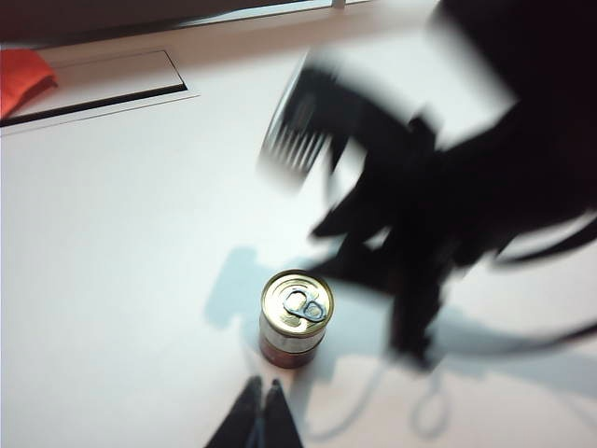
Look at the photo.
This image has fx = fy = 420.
Question: the spot at column 247, row 266 further than 0.18 m from cam
Yes or no?
Answer: yes

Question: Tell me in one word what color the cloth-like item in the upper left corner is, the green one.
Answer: Orange

Question: Give the depth of the spot at column 250, row 291 relative to the camera.
Answer: 0.390 m

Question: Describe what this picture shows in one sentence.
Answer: A small can with a gold-colored pull-tab lid stands on a white surface, with a blurry dark mechanical object beside it on the right and a bit of orange material in the upper left corner.

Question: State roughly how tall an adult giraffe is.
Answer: About 4.5 to 5.5 meters

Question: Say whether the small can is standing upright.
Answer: Yes, it's upright.

Question: From this vantage point, how far off is the recessed panel at column 104, row 89?
Answer: 0.529 m

Question: For the log: distance between the recessed panel at column 104, row 89 and the spot at column 260, row 72?
Answer: 0.203 m

